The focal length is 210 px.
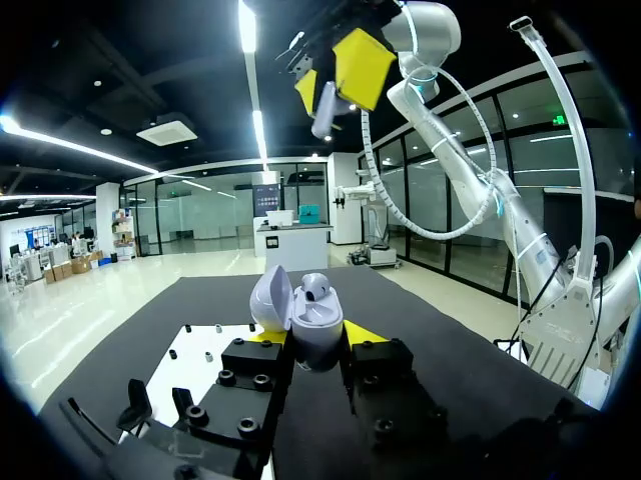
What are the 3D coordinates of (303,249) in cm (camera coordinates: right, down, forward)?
(-24.0, 6.8, 254.2)

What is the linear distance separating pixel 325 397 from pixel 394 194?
4102 millimetres

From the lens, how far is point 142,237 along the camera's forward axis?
434.4 centimetres

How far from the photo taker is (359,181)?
490.3cm

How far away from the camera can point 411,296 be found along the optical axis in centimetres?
46.0

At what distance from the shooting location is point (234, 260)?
374.9cm

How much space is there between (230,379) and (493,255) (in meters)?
2.657

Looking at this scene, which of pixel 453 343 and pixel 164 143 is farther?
pixel 164 143

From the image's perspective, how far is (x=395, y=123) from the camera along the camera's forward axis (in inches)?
129.54

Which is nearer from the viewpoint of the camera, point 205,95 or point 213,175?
point 205,95

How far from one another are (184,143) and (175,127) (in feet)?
3.902

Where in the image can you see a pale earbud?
(323, 99)

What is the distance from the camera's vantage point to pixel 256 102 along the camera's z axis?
2448 mm

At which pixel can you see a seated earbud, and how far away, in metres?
(315, 292), 0.115 metres

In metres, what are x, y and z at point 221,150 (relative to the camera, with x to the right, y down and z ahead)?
(-2.501, -2.294, 4.385)

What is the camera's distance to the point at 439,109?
83.00 inches

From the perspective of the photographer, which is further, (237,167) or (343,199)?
(237,167)

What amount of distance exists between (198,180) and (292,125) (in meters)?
2.959

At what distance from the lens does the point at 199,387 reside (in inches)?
6.80
